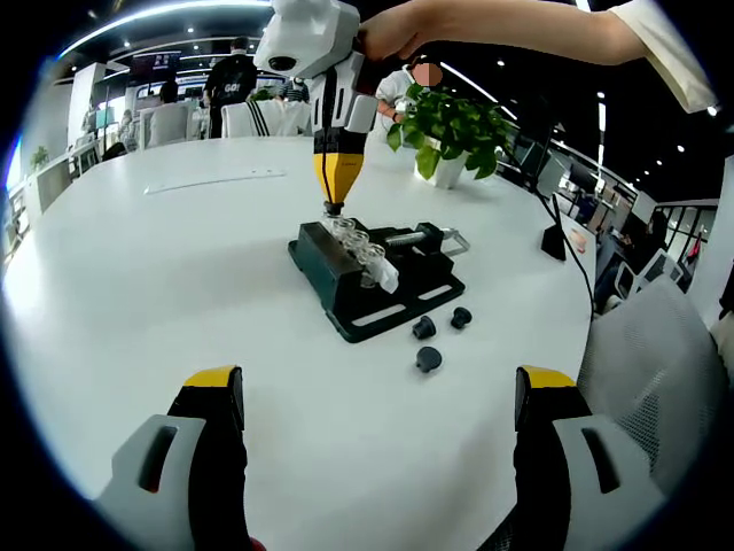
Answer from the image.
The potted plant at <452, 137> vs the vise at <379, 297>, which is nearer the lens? It's the vise.
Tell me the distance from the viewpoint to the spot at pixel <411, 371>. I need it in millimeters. Roughly 168 millimeters from the viewpoint.
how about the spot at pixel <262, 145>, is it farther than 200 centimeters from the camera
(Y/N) N
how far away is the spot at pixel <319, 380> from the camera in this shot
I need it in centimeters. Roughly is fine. 15 centimeters or so.
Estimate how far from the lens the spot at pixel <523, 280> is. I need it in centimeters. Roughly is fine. 33 centimeters from the camera.
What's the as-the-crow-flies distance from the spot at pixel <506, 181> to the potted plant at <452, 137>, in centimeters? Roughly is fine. ~114 centimeters
